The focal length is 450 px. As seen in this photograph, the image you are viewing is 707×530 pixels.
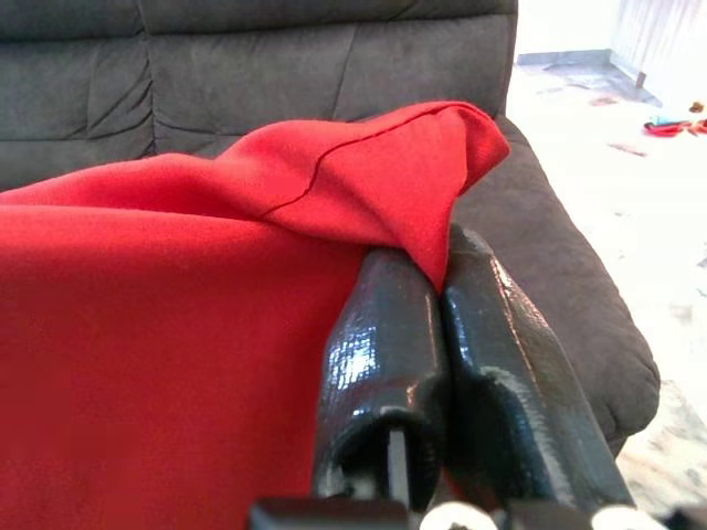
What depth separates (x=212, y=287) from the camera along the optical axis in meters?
0.09

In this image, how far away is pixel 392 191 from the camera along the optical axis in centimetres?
7.0

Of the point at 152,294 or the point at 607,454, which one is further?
the point at 152,294

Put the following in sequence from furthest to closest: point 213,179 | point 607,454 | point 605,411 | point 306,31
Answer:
point 306,31
point 605,411
point 213,179
point 607,454

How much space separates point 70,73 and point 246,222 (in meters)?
1.07

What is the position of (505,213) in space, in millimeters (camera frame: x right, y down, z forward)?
(203, -62, 596)

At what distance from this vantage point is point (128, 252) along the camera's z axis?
8.7 cm

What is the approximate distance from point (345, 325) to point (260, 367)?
42 mm

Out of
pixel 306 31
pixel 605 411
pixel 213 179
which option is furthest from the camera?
pixel 306 31

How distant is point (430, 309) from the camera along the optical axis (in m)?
0.06

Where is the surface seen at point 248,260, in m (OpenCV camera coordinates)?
(-0.021, 0.000, 0.088)

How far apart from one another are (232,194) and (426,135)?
0.128 ft

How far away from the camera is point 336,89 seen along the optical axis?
0.85m

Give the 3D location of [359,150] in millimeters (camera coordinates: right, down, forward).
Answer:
(1, -18, 75)

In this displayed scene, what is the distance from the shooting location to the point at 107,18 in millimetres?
877

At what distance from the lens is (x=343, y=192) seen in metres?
0.07

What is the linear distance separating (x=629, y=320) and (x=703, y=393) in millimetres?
810

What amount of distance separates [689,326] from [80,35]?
1603mm

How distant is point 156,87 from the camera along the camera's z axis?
3.004 ft

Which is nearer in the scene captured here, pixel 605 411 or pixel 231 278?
pixel 231 278

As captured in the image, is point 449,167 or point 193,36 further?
point 193,36

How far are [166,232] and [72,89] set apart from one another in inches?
41.51

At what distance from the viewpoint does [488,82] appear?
83.6 centimetres
